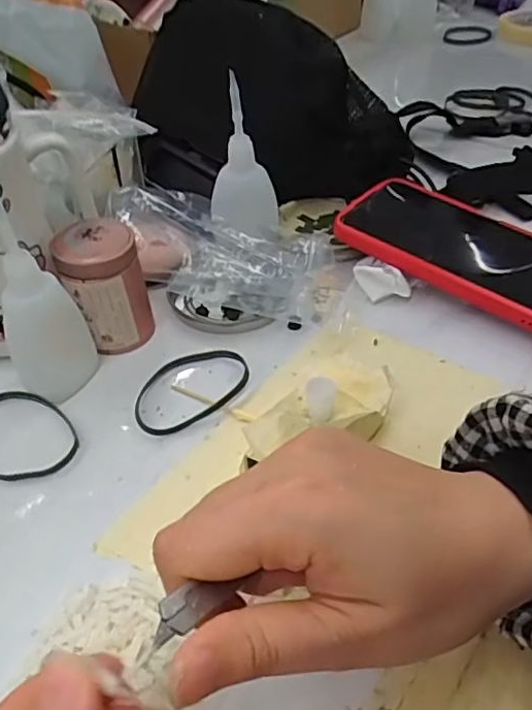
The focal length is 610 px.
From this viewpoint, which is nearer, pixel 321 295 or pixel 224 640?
pixel 224 640

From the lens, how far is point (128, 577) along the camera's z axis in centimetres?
25.9

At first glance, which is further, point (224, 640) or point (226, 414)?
point (226, 414)

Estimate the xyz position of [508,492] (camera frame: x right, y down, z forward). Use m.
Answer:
(0.083, 0.047, 0.201)

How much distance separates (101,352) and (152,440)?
0.077 meters

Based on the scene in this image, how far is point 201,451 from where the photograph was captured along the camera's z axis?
31.1 cm

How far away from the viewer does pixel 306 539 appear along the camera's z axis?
0.169 metres

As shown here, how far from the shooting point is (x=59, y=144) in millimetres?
347

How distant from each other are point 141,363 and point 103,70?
0.919ft

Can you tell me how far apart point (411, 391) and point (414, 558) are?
17.2cm

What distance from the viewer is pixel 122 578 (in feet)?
0.852

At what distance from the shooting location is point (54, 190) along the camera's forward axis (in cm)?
38.2

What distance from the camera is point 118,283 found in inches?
13.43

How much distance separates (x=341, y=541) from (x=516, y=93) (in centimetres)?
61.5

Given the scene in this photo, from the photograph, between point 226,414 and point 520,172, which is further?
point 520,172

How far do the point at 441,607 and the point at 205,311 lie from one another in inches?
10.30

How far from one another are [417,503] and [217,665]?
75 millimetres

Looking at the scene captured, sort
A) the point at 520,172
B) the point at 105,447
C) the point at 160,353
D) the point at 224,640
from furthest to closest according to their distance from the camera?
the point at 520,172 > the point at 160,353 > the point at 105,447 > the point at 224,640

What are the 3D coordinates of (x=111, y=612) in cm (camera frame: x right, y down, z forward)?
(-6.3, 10.6, 24.7)

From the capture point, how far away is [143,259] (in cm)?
42.7

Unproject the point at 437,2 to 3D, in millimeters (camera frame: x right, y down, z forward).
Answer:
(238, -483, 871)

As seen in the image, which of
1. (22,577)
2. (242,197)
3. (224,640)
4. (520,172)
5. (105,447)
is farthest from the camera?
(520,172)

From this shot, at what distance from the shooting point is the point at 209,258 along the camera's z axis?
39.2 cm
